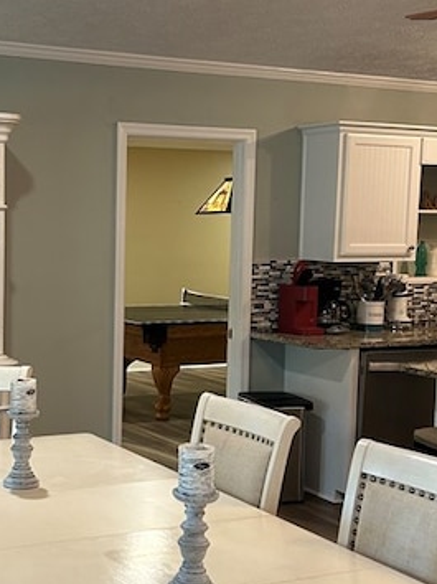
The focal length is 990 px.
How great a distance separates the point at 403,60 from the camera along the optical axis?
5.80m

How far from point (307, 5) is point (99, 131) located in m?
1.25

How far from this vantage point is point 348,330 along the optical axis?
5914 mm

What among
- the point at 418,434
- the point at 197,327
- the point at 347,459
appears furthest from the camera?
the point at 197,327

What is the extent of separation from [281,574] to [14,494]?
2.90 feet

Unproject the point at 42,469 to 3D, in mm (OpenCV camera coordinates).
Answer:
(-538, 540, 2975)

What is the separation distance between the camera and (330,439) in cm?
555

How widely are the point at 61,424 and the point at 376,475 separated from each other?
307cm

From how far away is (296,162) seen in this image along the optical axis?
19.5 feet

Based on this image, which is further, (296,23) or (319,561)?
(296,23)

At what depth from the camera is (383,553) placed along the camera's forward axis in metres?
2.36

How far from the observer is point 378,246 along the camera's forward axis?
590cm

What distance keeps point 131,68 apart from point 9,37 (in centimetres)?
74

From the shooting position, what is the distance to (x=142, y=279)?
10.5 metres

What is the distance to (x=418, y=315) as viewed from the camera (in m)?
6.42

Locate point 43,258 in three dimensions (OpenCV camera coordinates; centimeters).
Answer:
(-91, -18, 511)

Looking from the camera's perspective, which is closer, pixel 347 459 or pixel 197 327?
pixel 347 459

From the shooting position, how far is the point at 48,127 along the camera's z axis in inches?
200

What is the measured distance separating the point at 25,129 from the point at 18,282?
78cm

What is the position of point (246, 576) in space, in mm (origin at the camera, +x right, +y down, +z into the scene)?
(58, 605, 2110)

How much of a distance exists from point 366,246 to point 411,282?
0.63 meters

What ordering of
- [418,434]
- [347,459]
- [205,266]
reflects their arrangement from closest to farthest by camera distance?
[418,434], [347,459], [205,266]

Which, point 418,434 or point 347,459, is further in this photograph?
point 347,459
